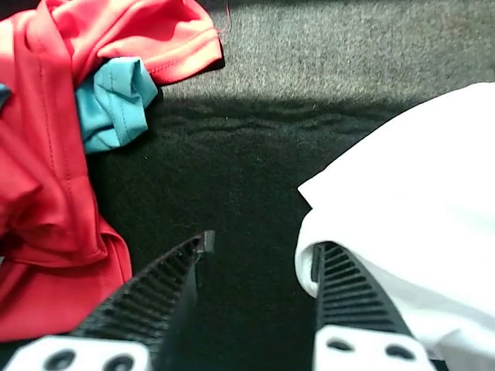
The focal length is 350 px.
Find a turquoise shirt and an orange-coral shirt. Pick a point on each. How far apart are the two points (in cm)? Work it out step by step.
Turquoise shirt: at (117, 101), depth ≈ 20.6 cm
Orange-coral shirt: at (132, 35), depth ≈ 20.8 cm
Offset in the image plane ≈ 4.0 cm
Depth offset = 20.8 - 20.6 = 0.2 cm
Total distance = √(offset in the image plane² + depth offset²) = √(4.0² + 0.2²) = 4.0 cm
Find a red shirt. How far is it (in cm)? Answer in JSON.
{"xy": [35, 194], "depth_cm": 16.0}
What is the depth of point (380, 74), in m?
0.189
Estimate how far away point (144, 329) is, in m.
0.083
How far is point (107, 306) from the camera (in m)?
0.088
